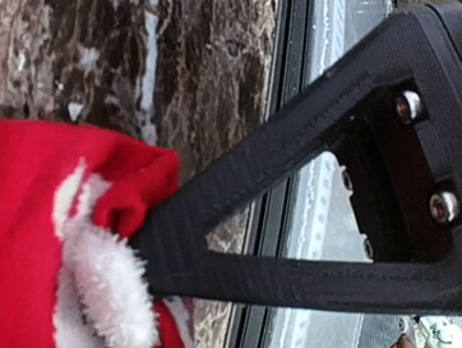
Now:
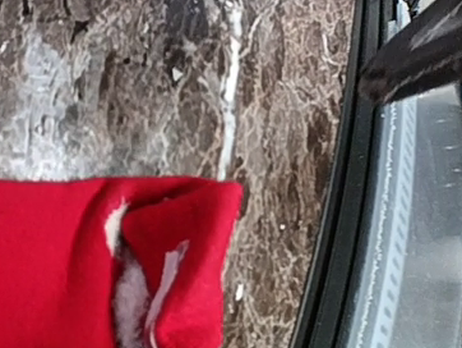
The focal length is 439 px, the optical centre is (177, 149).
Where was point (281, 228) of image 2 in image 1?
hidden
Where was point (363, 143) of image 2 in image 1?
[295, 71]
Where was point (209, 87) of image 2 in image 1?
[121, 103]
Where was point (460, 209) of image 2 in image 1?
hidden
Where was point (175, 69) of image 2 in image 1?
[72, 104]
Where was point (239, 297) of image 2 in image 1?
hidden
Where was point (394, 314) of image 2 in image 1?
[323, 233]
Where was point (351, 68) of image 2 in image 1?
out of view
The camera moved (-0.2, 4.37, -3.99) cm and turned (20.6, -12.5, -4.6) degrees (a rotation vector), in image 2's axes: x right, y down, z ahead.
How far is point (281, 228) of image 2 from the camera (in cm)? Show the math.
Same point in image 1: hidden, so can't triangulate
Depth by eye: about 15.7 cm
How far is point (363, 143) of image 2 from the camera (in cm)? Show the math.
Same point in image 1: (295, 71)
Lens distortion: too large to triangulate
Depth by eye: about 22.8 cm
